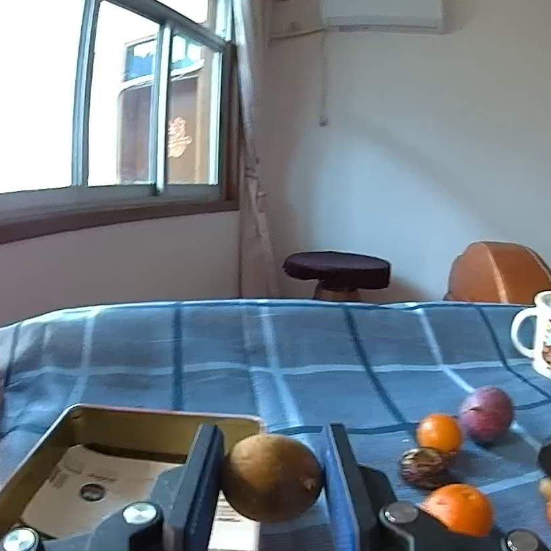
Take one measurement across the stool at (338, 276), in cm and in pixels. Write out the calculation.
Actual size ≈ 55.5 cm
Endpoints: (287, 276), (390, 276)
Apparent size = 390 − 287 = 103 px
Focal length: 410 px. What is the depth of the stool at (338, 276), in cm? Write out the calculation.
Distance from the camera = focal length × actual size / apparent size = 410 × 55.5 / 103 = 220.9 cm
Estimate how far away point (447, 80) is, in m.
2.00
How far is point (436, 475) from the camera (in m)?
0.26
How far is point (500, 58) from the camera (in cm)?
181.5
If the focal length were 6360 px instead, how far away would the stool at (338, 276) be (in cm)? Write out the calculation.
Distance from the camera = focal length × actual size / apparent size = 6360 × 55.5 / 103 = 3427.0 cm
